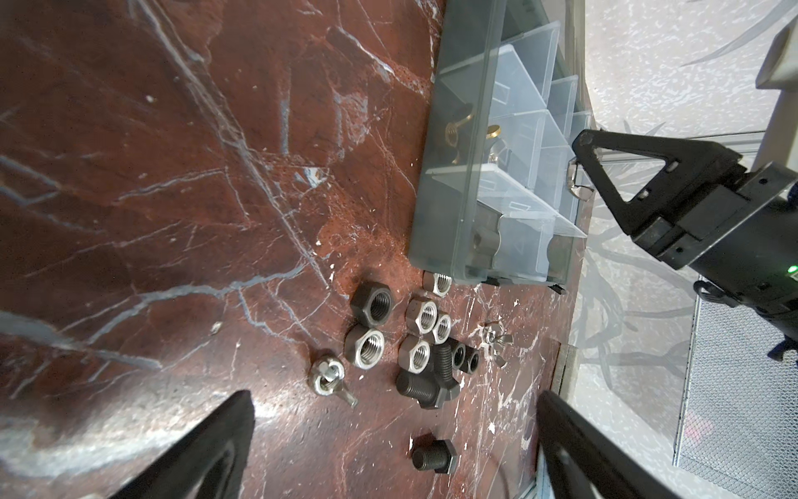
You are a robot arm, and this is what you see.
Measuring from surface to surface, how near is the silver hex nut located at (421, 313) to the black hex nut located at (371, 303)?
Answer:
about 32mm
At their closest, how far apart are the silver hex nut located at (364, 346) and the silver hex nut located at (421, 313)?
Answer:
about 34mm
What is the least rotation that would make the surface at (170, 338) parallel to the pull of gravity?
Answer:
about 90°
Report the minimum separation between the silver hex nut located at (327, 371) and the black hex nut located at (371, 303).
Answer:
about 24mm
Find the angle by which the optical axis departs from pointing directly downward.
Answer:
about 47°
